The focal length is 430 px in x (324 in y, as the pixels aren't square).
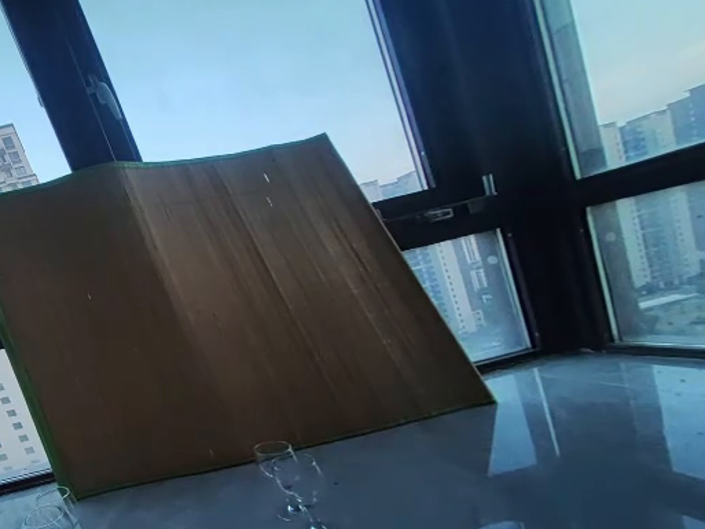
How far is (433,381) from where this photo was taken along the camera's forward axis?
97.9 centimetres

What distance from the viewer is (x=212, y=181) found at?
96.3 cm

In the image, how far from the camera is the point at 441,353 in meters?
1.028

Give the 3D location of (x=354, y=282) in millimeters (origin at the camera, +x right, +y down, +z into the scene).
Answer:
(6, 46, 1018)

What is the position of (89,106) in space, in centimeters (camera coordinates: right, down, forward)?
(-47.8, -43.2, 83.4)

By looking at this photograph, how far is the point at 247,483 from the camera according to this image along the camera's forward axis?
0.638 m

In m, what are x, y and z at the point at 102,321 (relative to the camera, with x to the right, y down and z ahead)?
(-0.415, 0.112, 0.705)

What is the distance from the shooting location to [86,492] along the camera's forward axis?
579 millimetres

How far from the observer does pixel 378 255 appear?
1.073 metres

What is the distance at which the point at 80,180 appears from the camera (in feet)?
2.621

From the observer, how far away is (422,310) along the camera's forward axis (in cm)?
105.7

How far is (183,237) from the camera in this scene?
87.0cm
